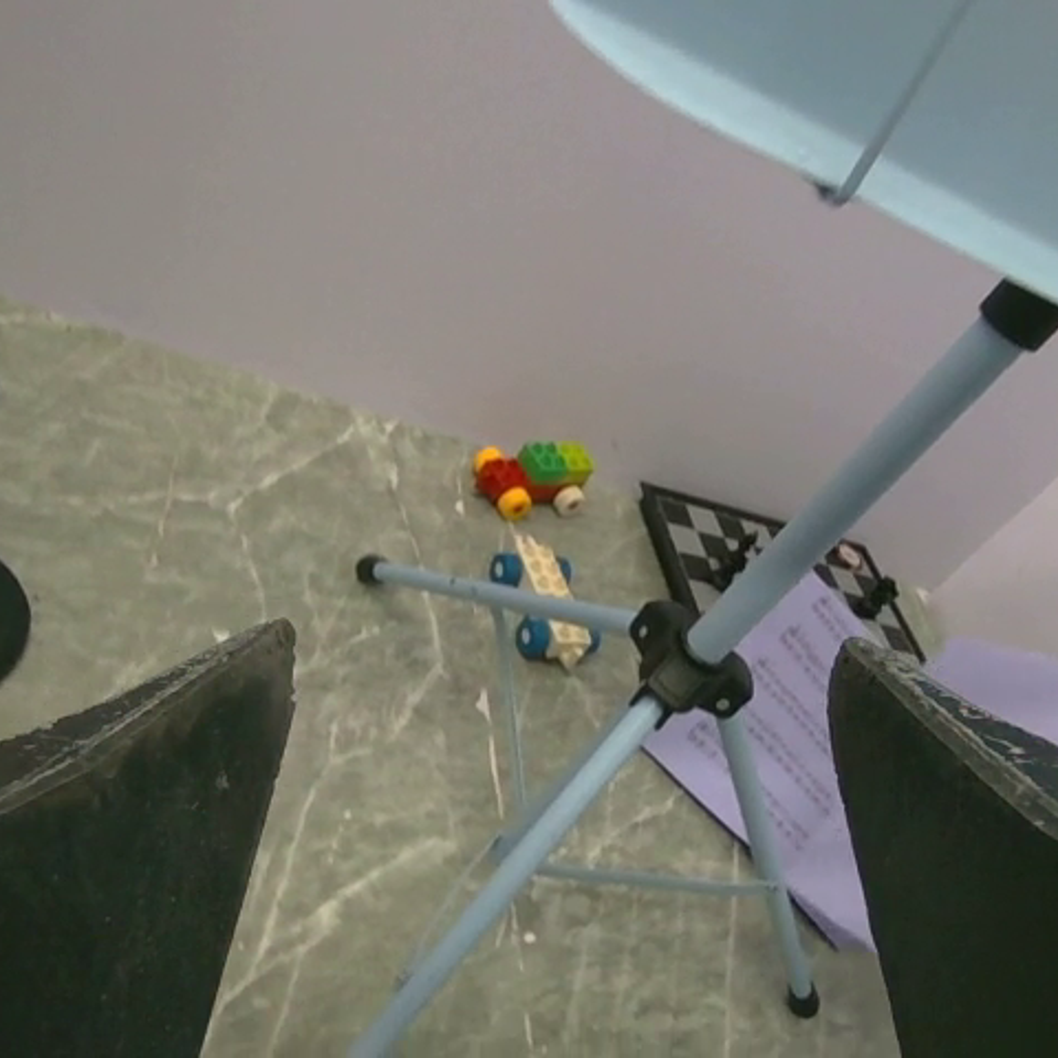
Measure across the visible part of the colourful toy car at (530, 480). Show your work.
True span ~ 10.4 cm
Endpoints: (476, 485), (590, 475)
Span in pixels = sqrt((590 - 476)**2 + (485 - 475)**2) = 114 px
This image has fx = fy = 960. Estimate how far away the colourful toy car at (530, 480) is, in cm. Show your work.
Depth = focal length * true span / span in pixels = 960 * 10.4 / 114 = 87.6 cm
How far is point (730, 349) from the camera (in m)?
0.851
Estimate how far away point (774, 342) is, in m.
0.855
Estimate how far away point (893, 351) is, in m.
0.887
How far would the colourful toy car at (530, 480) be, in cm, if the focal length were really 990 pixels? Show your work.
Depth = focal length * true span / span in pixels = 990 * 10.4 / 114 = 90.3 cm
